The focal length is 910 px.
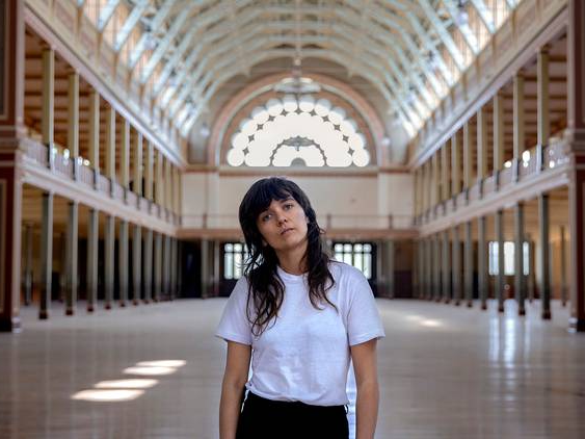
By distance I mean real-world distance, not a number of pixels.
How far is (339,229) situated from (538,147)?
27207 millimetres

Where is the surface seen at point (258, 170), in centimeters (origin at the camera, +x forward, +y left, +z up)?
(5828, 221, 318)

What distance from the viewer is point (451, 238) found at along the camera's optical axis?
51.5 meters

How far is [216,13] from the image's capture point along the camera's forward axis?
4281 cm

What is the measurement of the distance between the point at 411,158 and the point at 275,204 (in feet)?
178

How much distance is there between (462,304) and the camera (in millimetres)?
43964

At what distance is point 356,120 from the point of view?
58.8 meters

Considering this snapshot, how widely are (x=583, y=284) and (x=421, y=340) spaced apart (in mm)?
5963

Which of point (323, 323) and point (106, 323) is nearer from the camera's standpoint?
point (323, 323)

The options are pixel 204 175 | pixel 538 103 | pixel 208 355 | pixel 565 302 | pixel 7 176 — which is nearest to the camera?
pixel 208 355

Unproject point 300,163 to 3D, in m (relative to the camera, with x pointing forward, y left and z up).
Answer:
(59.62, -0.55, 3.66)

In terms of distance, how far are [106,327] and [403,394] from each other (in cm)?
1484

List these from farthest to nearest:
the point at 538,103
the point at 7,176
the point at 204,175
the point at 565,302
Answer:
the point at 204,175 → the point at 565,302 → the point at 538,103 → the point at 7,176

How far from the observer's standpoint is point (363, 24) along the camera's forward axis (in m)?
46.1

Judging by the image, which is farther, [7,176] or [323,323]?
[7,176]

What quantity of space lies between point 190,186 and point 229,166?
9.10ft

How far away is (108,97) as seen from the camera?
35.5 meters

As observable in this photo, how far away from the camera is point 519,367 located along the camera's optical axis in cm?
1254

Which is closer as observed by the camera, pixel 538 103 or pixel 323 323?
pixel 323 323

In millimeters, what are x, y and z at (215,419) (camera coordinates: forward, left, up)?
(7754, 658, -1713)

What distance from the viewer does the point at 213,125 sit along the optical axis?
190 ft

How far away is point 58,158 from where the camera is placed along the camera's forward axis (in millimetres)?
27895

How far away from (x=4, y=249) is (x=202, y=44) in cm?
2571
